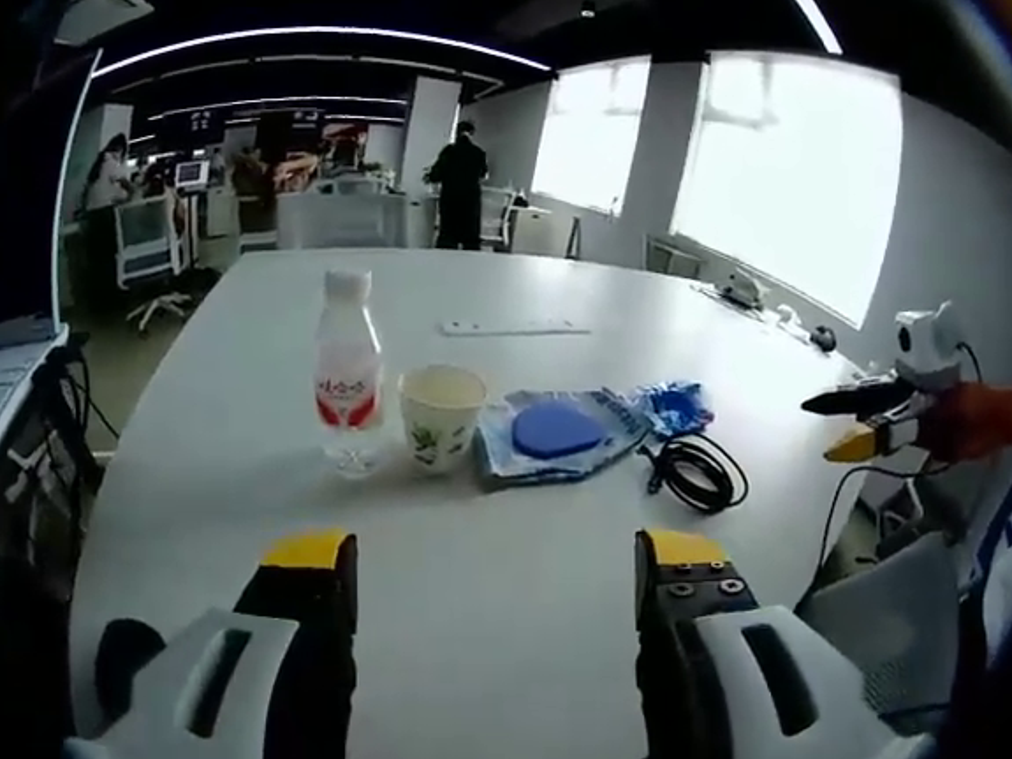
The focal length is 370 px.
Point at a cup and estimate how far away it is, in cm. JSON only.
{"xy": [444, 420], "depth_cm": 28.3}
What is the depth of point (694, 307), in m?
1.10
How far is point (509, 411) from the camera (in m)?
0.41
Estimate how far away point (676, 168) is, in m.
2.48
